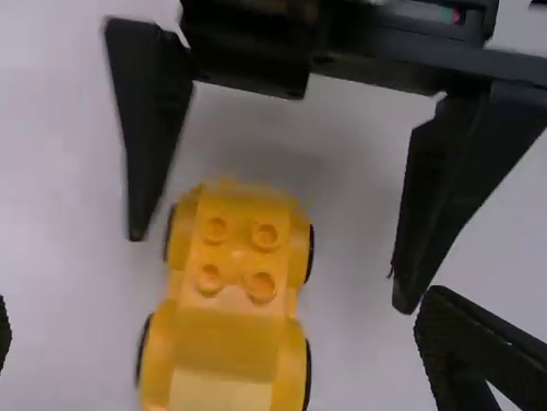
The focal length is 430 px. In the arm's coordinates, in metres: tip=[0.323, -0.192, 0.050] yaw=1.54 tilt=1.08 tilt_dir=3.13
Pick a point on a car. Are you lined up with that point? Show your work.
Car: at (226, 330)
Going straight down, the gripper lands at: (219, 355)
Offset right in the picture ≈ 0.003 m
Offset up in the picture ≈ 0.006 m
Picture right, in the arm's axes = (cos(yaw), sin(yaw)) = (cos(1.54), sin(1.54)) = (0.031, 1.000)
Picture up, in the arm's axes = (-sin(yaw), cos(yaw)) = (-1.000, 0.031)
Move = offset right * picture right + offset up * picture up = 0.003 * (0.031, 1.000) + 0.006 * (-1.000, 0.031) = (-0.006, 0.003) m
Goal = tip + move = (0.323, -0.192) + (-0.006, 0.003) = (0.317, -0.189) m
Length of the move = sqrt((-0.006)^2 + 0.003^2) = 0.007 m
Lined up (within 0.02 m)? 0.007 < 0.02, so yes
